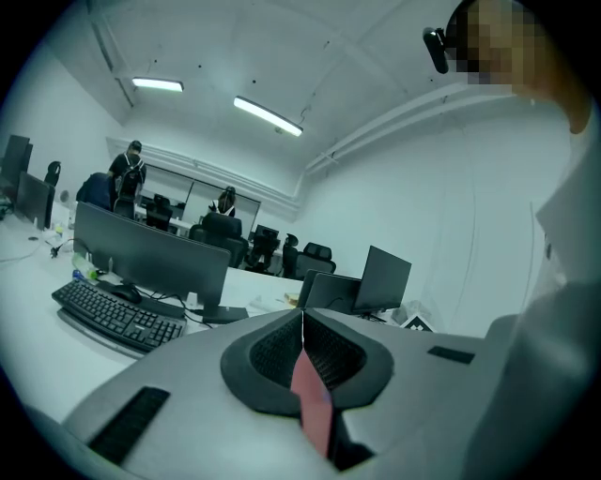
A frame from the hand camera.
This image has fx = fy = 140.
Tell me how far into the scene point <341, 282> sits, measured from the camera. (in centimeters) roughly 74.6 centimeters
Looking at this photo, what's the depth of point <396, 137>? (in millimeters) roughly 1563 millimeters
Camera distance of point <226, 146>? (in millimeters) roughly 2662 millimeters
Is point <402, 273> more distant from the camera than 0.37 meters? yes
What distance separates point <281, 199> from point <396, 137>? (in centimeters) roughly 266.5 centimeters
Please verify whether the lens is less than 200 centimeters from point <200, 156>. no
